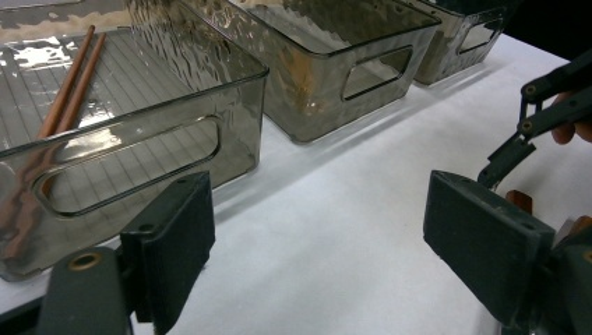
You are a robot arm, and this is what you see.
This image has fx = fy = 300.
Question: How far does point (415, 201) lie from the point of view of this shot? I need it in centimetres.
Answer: 21.6 cm

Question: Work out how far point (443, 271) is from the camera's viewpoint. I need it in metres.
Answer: 0.181 m

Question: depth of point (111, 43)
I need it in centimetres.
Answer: 30.6 cm

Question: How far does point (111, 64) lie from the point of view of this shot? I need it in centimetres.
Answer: 28.0 cm

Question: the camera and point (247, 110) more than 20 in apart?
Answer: no

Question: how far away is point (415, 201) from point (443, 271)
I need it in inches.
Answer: 2.0 in

